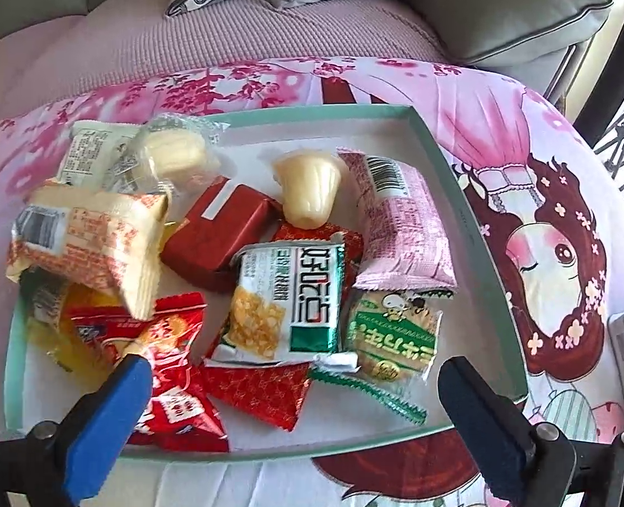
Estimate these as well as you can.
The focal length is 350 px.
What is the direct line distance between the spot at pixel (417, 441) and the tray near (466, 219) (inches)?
5.4 inches.
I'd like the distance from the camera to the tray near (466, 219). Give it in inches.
8.1 inches.
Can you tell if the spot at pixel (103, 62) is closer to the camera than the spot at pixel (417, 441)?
No.
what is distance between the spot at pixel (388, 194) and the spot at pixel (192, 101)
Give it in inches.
8.7 inches.
